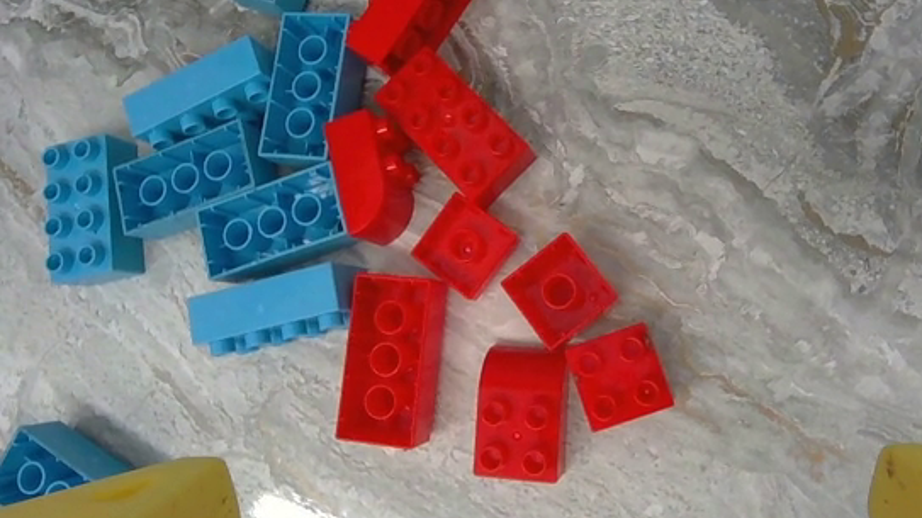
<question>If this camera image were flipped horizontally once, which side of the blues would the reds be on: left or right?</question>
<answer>Left.</answer>
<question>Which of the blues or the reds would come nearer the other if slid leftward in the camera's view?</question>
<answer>The reds.</answer>
